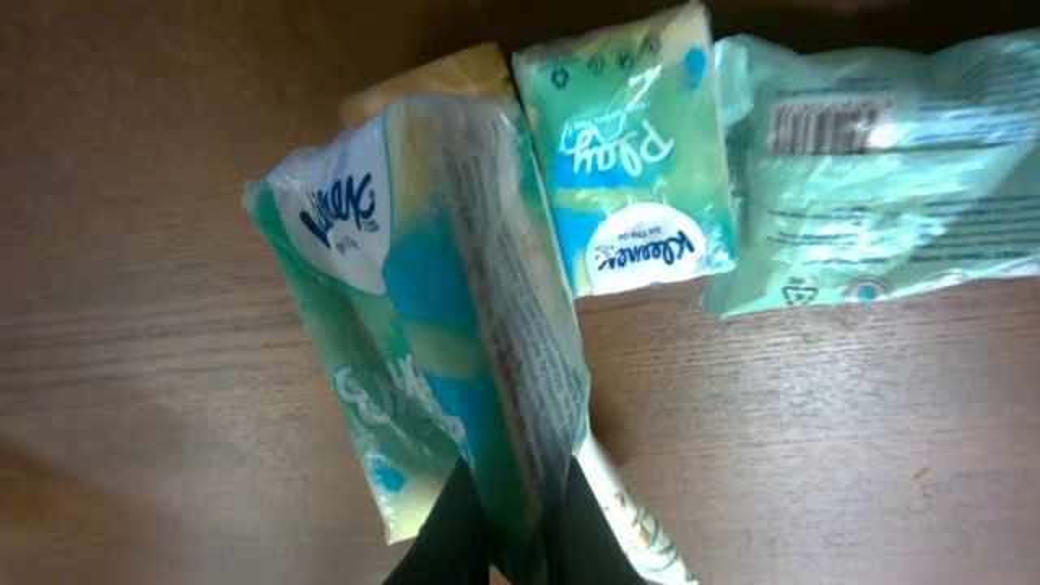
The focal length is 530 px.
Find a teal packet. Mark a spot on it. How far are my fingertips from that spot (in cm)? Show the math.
Where the fingertips would meet: at (514, 484), depth ≈ 9.5 cm
Teal packet: at (883, 135), depth ≈ 14.1 cm
Forward = object depth - fingertip depth = 14.1 - 9.5 = 4.6 cm
Right of the fingertips ≈ 9.9 cm
Down from the fingertips ≈ -7.7 cm
Straight-line distance = √(forward² + right² + down²) = √(4.6² + 9.9² + (-7.7)²) = 13.4 cm
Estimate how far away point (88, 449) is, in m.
0.265
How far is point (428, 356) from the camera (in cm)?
7.0
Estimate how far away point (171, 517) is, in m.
0.282
